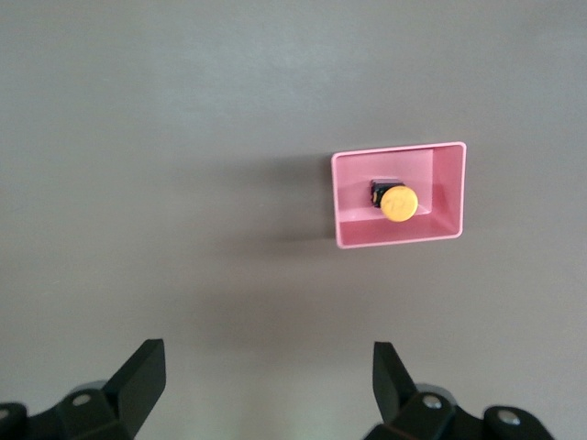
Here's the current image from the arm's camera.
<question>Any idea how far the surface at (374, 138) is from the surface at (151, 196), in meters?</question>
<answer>Estimated: 0.292 meters.</answer>
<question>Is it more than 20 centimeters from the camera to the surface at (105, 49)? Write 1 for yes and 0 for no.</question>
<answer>1</answer>
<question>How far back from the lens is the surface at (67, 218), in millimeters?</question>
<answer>I'd estimate 460 millimeters.</answer>
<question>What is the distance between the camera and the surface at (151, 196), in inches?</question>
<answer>Depth: 17.9 inches.</answer>
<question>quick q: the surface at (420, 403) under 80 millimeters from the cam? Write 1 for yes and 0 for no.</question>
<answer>0</answer>
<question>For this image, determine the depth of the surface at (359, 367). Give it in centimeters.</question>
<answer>About 53.9 centimeters.</answer>
